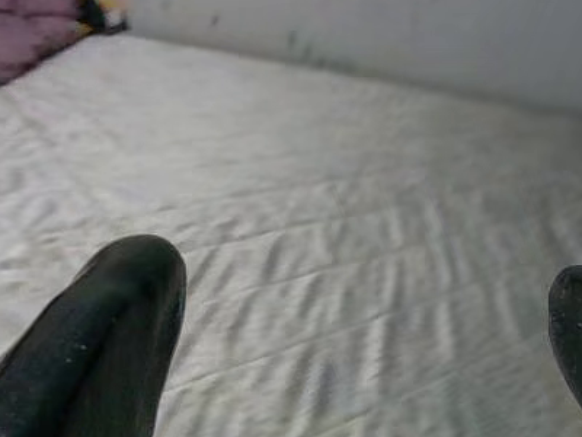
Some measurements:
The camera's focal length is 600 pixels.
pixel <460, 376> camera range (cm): 56.2
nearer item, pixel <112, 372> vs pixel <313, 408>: pixel <112, 372>
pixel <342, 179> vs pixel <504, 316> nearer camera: pixel <504, 316>
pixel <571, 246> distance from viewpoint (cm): 80.3
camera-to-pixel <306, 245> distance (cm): 73.5
